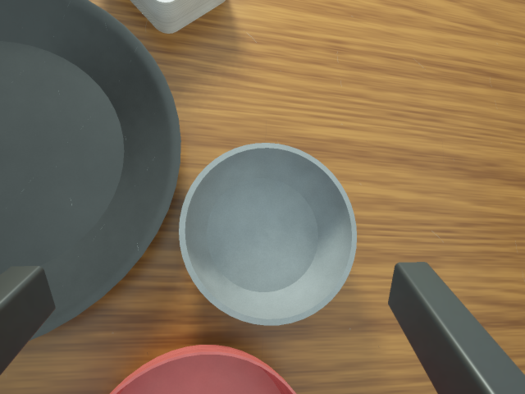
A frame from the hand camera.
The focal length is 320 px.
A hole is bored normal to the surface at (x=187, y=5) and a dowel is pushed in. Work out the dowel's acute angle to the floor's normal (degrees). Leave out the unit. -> 90
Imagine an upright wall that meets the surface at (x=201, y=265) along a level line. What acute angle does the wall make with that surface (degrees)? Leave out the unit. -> 33
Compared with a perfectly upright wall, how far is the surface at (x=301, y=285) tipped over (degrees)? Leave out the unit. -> 44
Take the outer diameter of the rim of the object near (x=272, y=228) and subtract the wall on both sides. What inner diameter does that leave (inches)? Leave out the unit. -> 4
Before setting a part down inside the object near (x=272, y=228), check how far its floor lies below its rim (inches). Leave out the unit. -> 1
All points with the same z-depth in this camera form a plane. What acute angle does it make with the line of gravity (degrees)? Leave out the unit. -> 73
